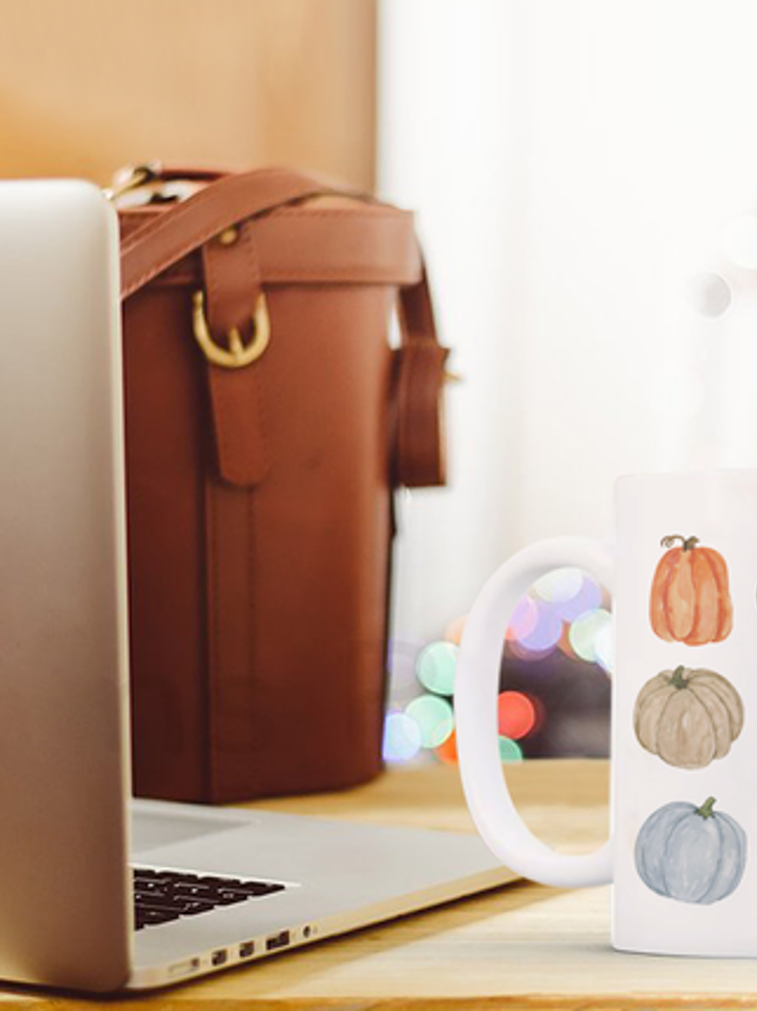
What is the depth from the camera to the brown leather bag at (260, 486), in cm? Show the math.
Edge pixels: (268, 168), (287, 797)
Real size across the line of sight ≈ 16.9 cm
Size in the image = √((287 − 268)² + (797 − 168)²) = 629 px
Focal length ≈ 3480 px
Distance from the camera = focal length × real size ÷ size in the image = 3480 × 16.9 ÷ 629 = 93.5 cm
